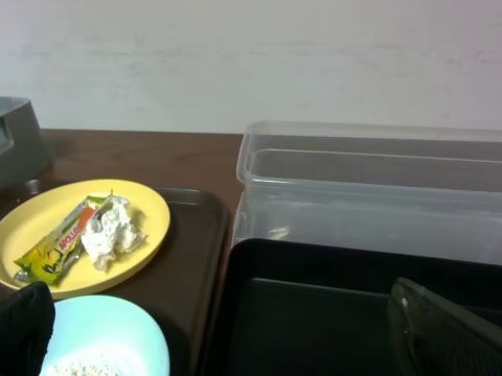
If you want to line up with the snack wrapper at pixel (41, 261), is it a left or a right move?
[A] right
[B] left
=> B
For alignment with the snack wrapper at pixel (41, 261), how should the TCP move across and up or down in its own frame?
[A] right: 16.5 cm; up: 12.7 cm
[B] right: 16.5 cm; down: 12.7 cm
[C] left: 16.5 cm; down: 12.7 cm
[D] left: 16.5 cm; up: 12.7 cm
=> C
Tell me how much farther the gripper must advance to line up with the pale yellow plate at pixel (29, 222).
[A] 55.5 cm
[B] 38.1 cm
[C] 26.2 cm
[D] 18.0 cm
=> C
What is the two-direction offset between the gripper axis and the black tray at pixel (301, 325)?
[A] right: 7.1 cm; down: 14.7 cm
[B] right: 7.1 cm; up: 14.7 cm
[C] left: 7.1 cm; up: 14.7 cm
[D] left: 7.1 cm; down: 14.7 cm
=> A
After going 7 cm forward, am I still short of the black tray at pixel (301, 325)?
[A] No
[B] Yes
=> B
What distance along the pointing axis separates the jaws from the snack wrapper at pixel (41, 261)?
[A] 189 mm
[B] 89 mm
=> A
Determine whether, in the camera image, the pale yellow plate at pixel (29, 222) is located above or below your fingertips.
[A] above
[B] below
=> A
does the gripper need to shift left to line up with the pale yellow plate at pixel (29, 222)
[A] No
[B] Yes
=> B
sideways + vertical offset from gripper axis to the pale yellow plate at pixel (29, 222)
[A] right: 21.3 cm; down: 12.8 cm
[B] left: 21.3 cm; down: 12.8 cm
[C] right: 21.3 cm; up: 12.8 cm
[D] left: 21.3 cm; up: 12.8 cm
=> B
